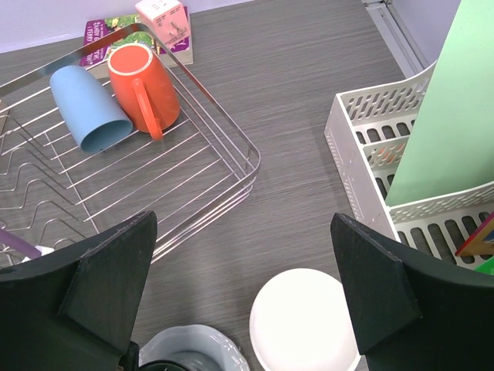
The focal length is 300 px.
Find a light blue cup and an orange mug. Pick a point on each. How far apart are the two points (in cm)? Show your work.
Light blue cup: pixel (96, 121), depth ≈ 38.4 cm
Orange mug: pixel (140, 79), depth ≈ 37.3 cm
Offset across the image ≈ 7.8 cm
Depth offset = 38.4 - 37.3 = 1.1 cm
Straight-line distance = √(offset across the image² + depth offset²) = √(7.8² + 1.1²) = 7.9 cm
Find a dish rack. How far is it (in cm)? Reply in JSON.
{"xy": [64, 193], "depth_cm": 45.4}
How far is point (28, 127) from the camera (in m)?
0.509
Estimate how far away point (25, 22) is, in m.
0.562
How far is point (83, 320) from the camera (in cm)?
8.5
